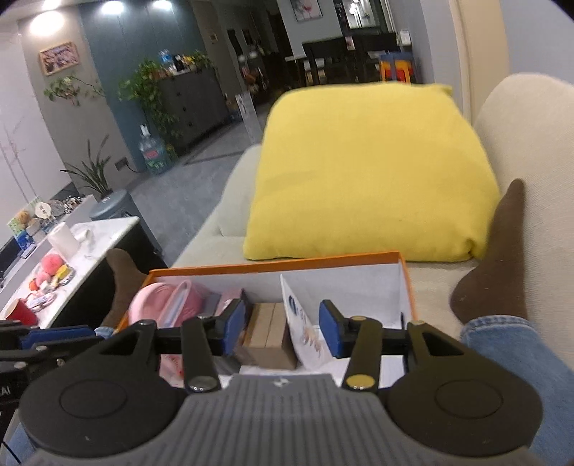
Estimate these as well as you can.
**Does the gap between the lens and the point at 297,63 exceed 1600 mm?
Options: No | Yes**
Yes

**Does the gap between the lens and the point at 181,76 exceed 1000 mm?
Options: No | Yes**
Yes

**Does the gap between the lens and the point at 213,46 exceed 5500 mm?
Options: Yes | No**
No

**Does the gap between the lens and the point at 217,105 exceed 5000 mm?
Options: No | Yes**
No

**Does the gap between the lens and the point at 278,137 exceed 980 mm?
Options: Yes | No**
No

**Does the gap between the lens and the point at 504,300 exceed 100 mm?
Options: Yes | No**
Yes

